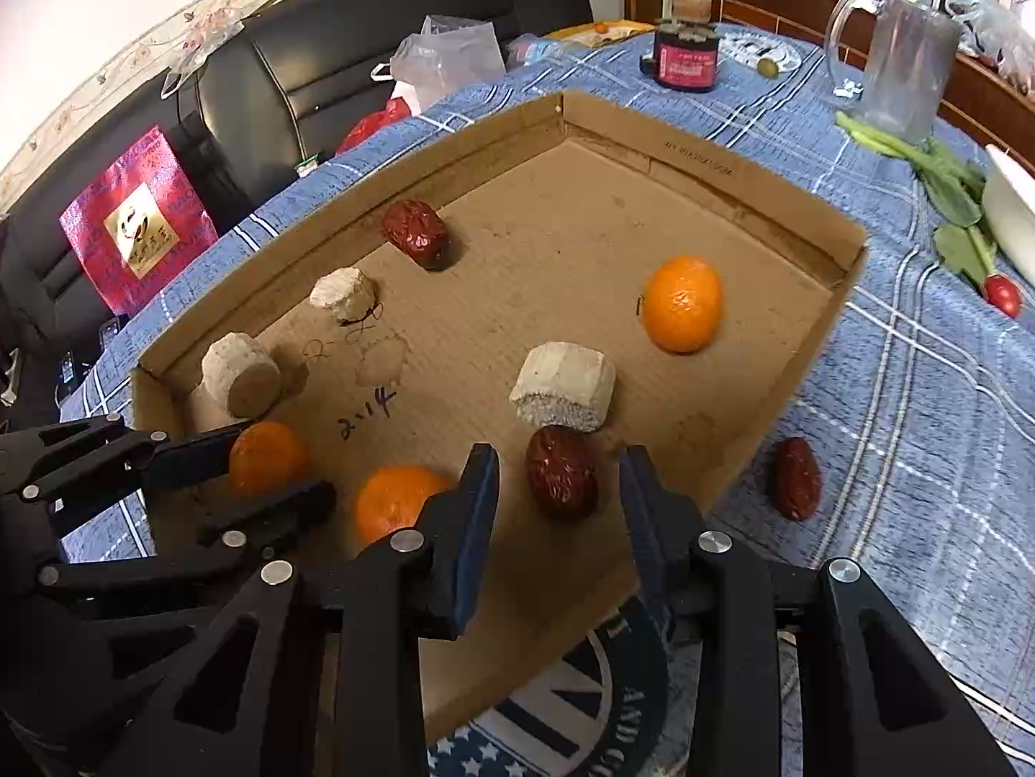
How about the red date at (563, 470), does it exceed 4 centimeters across?
=> no
What depth does the camera see the red date at (563, 470) at? (Unit: cm) Just the number.
=> 13
